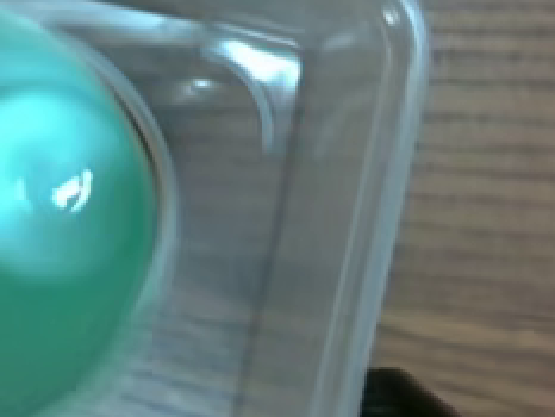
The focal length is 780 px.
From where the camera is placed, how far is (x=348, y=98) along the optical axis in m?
0.25

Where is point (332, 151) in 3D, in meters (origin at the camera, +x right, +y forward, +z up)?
(0.017, 0.255, 0.019)

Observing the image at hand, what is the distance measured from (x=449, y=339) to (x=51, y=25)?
165mm

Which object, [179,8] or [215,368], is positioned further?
[215,368]

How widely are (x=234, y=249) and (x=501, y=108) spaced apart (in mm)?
95

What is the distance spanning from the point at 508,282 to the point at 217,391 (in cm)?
10.0

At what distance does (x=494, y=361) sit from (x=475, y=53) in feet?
0.33

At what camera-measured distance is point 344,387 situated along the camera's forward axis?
0.539 ft

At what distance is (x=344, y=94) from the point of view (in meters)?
0.25

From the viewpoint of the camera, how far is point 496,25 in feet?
0.83

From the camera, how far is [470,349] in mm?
268

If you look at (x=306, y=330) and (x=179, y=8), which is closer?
(x=179, y=8)

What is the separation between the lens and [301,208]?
10.12 inches

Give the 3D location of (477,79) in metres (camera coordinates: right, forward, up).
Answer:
(0.062, 0.255, 0.041)

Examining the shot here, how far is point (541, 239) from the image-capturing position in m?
0.26

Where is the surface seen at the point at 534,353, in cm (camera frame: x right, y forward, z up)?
(8.1, 27.0, -4.6)

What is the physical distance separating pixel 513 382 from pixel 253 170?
0.354 feet

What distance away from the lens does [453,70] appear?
254mm

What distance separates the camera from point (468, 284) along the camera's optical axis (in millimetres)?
265

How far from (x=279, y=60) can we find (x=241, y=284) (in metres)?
0.07
